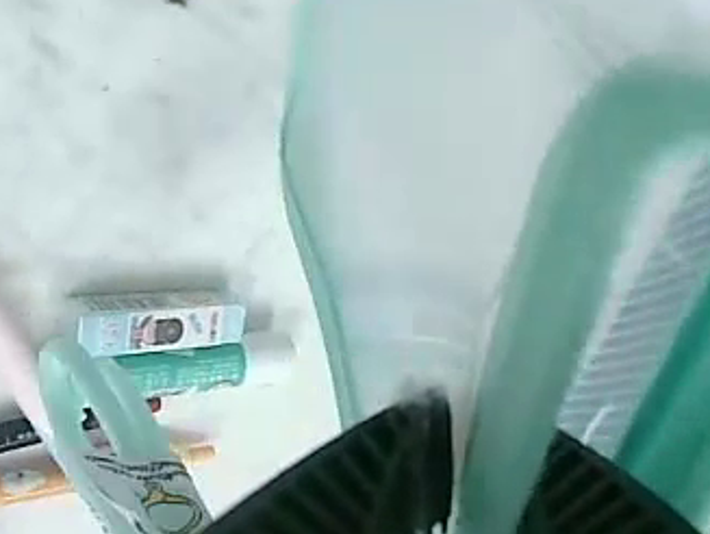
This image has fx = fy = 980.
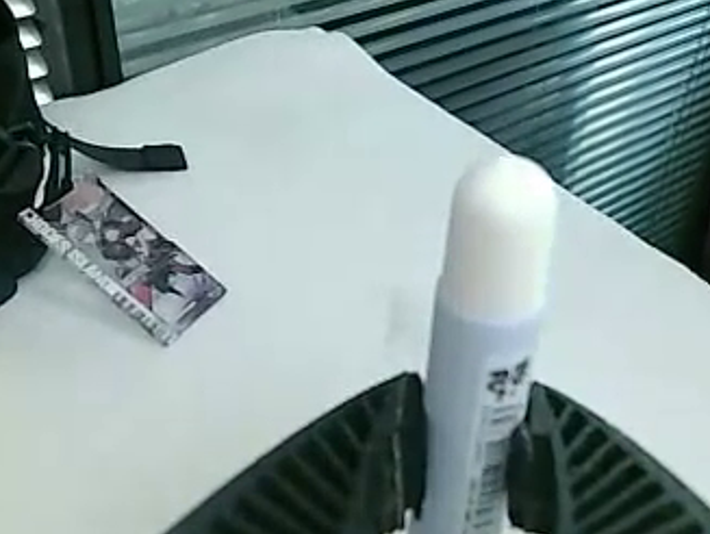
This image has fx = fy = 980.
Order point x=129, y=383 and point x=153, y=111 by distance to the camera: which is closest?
point x=129, y=383
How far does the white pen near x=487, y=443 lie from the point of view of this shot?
13.1 centimeters
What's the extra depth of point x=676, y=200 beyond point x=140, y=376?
84.0 centimeters
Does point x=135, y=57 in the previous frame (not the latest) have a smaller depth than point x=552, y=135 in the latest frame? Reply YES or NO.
YES
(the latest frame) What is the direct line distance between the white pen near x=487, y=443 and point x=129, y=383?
39.0 centimeters
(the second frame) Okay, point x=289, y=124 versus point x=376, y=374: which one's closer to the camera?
point x=376, y=374
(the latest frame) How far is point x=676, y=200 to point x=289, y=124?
82.4 centimeters
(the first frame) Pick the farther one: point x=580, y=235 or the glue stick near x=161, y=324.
the glue stick near x=161, y=324
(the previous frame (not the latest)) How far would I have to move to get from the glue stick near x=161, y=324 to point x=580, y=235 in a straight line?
27.9 centimeters
